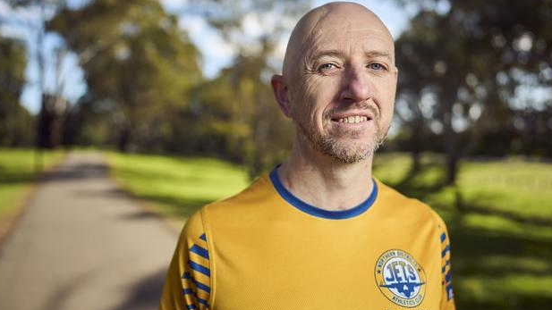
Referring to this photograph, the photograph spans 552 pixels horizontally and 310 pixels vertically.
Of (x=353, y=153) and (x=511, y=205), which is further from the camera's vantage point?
(x=511, y=205)

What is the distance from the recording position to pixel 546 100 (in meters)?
9.14

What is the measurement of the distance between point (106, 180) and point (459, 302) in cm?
1609

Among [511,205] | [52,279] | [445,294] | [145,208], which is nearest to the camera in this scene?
[445,294]

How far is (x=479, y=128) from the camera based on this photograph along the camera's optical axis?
19.4 meters

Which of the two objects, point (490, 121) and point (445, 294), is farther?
point (490, 121)

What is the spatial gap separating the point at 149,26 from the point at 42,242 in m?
15.7

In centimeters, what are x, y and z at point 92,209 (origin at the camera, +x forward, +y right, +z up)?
(1211, -503, -150)

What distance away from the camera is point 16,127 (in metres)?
52.9

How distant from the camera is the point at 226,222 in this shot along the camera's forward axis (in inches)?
64.1

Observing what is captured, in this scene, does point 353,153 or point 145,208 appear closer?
point 353,153

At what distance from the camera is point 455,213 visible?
15.0 meters

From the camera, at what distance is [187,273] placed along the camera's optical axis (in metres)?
1.58

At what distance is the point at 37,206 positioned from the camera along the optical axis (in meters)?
12.2

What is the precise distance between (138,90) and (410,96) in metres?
24.7

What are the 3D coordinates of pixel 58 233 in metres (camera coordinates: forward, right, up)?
(9.36, -4.60, -1.67)

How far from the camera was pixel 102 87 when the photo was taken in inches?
1251

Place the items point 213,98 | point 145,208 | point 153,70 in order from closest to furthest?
point 145,208 → point 213,98 → point 153,70

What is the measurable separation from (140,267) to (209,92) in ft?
53.1

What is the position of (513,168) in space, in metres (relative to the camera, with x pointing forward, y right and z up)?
(22.06, 11.95, -0.67)

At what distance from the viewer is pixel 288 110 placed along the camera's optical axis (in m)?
1.74

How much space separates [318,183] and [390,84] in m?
0.45

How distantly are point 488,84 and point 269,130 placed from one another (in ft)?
26.9
